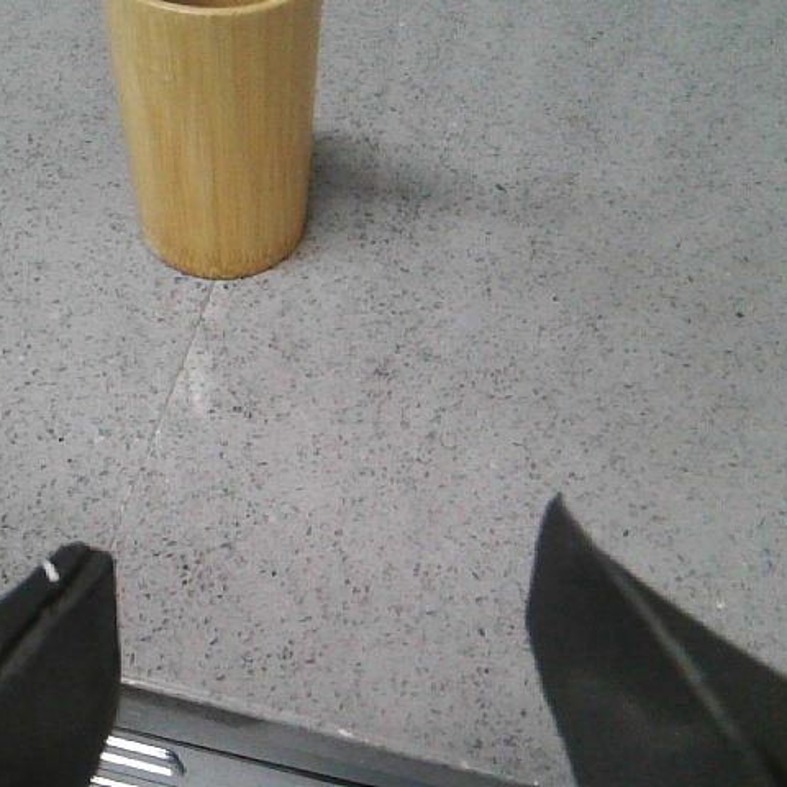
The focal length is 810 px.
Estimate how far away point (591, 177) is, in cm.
42.0
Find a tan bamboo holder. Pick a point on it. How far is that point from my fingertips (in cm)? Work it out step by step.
Where the fingertips would meet: pixel (323, 596), depth: about 11.7 cm
Tan bamboo holder: pixel (215, 74), depth: about 28.3 cm
Ahead = object depth - fingertip depth = 28.3 - 11.7 = 16.6 cm
Right of the fingertips: about -3.4 cm
Down from the fingertips: about -13.7 cm
Distance = sqrt(ahead^2 + right^2 + down^2) = sqrt(16.6^2 + (-3.4)^2 + (-13.7)^2) = 21.8 cm
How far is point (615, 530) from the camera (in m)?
0.306
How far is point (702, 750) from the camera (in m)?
0.069
